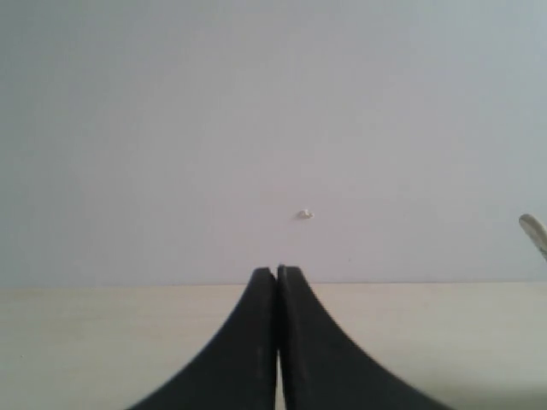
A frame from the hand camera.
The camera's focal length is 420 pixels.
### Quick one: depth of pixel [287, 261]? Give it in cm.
73.8

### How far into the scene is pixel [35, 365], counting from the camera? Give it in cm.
50.7

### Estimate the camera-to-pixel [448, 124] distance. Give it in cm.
69.8

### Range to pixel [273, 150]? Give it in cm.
68.4

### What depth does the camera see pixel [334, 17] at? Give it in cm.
63.9

